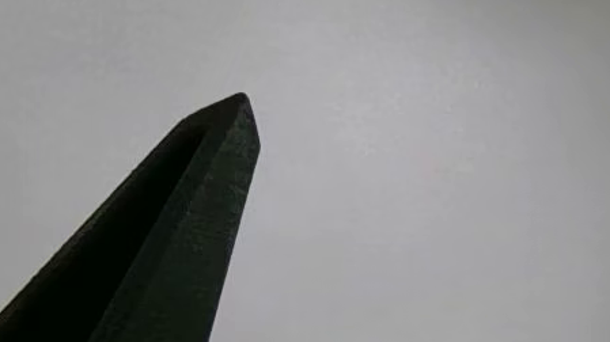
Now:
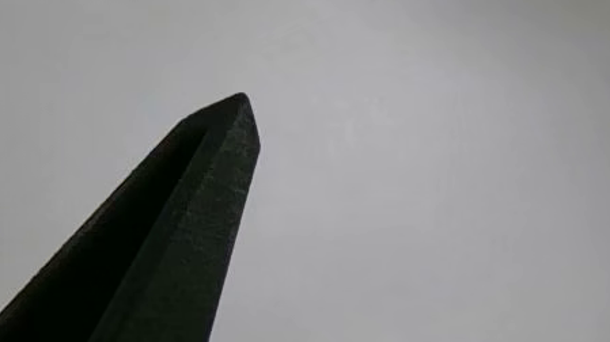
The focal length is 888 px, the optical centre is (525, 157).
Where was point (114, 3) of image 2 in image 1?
[72, 30]
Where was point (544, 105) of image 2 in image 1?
[521, 120]
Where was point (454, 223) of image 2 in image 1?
[433, 242]
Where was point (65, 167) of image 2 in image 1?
[32, 199]
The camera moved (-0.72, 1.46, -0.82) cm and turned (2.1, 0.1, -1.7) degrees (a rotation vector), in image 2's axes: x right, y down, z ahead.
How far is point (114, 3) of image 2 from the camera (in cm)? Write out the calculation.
In image 1: (72, 30)
Lens distortion: small
Without the rotation = (72, 30) rotated by (-2.1, -0.1, 1.7) degrees = (76, 50)
Parallax in y = 50 - 3 = 47 px
Pixels from centre = 50 - 157 = -107 px
Depth = (focal length × move down - pixels from centre × move ahead) / parallax = (888 × 1.46 - (-107) × (-0.82)) / 47 = (1296.48 - 87.74) / 47 = 1208.74 / 47 = 25.7 cm
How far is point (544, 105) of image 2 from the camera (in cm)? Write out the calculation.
In image 1: (521, 120)
Lens distortion: small
Without the rotation = (521, 120) rotated by (-2.1, -0.1, 1.7) degrees = (520, 152)
Parallax in y = 152 - 105 = 47 px
Pixels from centre = 152 - 157 = -5 px
Depth = (focal length × move down - pixels from centre × move ahead) / parallax = (888 × 1.46 - (-5) × (-0.82)) / 47 = (1296.48 - 4.1) / 47 = 1292.38 / 47 = 27.5 cm
